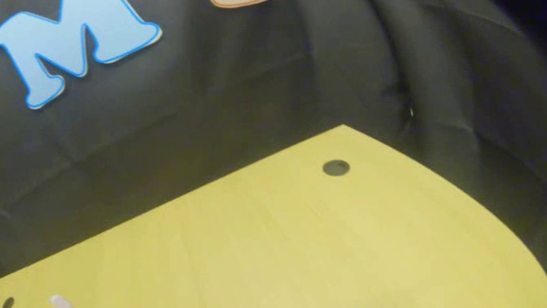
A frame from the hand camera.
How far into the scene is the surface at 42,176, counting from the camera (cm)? About 46.6 cm.
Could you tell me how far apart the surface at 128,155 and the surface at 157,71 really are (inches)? About 9.2 in.
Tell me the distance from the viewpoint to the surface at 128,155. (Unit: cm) About 54.6 cm.
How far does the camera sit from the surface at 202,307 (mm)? About 291 mm.
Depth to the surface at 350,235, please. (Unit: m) About 0.367 m.
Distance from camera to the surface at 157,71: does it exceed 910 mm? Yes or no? No.
